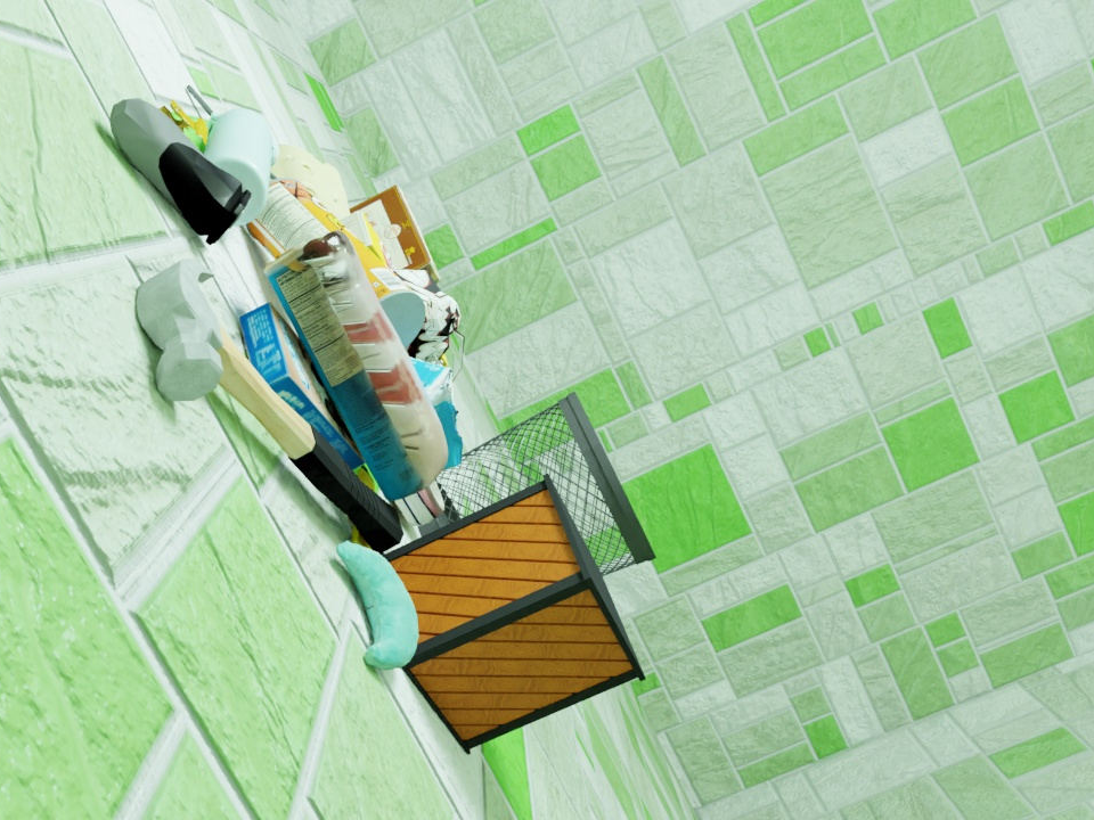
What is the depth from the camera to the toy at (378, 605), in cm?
82.3
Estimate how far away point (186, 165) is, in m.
0.791
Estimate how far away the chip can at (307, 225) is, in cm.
101.3
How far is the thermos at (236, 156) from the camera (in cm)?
101.1
